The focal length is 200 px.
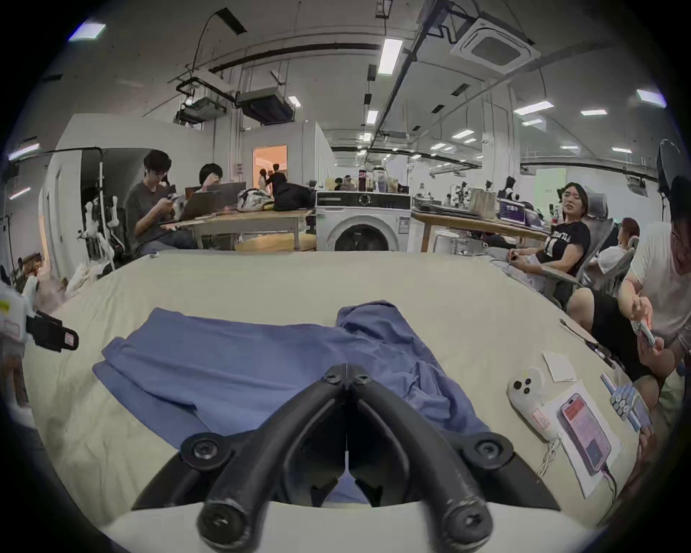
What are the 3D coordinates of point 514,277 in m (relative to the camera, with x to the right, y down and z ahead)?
(0.741, 0.001, 0.696)

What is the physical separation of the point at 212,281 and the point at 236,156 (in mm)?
6176

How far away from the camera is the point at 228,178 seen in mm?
4769

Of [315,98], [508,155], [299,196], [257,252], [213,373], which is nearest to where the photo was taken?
[213,373]

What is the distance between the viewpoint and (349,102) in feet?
19.004

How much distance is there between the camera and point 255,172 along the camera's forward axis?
5.461 m

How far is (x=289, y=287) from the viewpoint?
57.3 cm

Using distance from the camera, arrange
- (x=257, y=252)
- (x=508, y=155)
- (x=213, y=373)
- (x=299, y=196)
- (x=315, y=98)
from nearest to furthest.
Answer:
(x=213, y=373) < (x=257, y=252) < (x=299, y=196) < (x=508, y=155) < (x=315, y=98)

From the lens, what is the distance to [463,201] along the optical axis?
5.188 meters

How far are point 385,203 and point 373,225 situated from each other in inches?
6.01

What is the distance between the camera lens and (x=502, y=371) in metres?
0.268

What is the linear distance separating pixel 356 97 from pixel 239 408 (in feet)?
28.596

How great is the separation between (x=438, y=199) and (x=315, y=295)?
307.70 inches

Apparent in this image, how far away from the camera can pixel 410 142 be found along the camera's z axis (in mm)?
6887

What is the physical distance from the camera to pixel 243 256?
85.1cm

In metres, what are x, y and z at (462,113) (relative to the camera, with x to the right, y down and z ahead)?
(4.012, -5.585, 4.749)

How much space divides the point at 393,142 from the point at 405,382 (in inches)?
347.11

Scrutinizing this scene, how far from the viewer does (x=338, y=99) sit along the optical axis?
5733mm

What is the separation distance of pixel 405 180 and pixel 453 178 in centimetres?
190.0

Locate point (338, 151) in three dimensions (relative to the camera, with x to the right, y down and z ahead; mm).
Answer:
(-270, -4888, 7004)

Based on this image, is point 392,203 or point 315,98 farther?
point 315,98

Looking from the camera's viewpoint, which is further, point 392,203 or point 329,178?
point 329,178

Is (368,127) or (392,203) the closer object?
(392,203)
